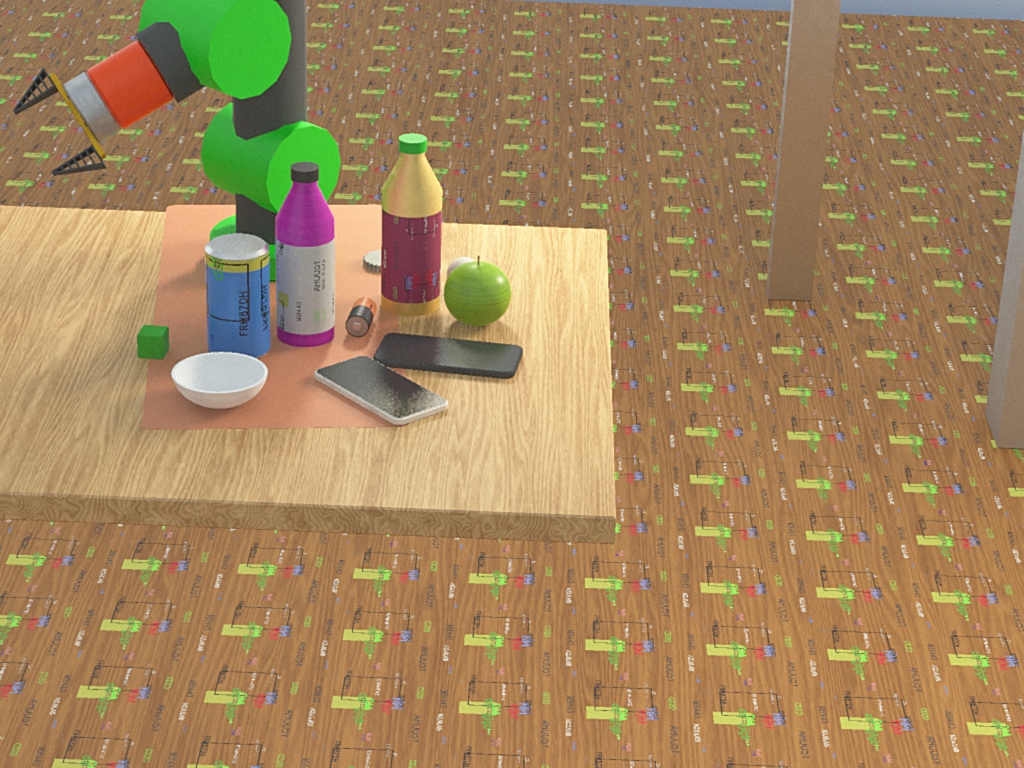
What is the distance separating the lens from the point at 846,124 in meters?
6.068

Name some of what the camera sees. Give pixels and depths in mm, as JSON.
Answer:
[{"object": "can", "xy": [238, 295], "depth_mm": 2388}, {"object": "bottle", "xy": [411, 233], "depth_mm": 2505}]

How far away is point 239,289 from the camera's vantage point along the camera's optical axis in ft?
7.825

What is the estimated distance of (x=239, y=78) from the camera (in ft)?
7.787

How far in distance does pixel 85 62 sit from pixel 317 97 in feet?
2.269

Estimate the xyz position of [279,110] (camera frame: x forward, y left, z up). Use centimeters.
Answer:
(256.1, 25.7, 30.2)

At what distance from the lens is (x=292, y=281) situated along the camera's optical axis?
7.986 ft

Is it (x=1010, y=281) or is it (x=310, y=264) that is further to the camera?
(x=1010, y=281)

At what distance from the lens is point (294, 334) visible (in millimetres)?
2460

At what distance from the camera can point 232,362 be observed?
2.374m

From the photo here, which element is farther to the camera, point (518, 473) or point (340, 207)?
point (340, 207)

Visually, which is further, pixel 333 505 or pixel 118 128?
pixel 118 128

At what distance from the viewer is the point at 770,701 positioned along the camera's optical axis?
3587mm

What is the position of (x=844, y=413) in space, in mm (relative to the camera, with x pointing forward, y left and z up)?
(4512, -648, -57)

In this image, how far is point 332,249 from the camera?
2.439 m

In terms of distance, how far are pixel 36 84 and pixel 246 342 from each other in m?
0.341

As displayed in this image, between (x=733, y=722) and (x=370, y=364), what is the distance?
1.333m

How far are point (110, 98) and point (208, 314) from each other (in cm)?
24.4
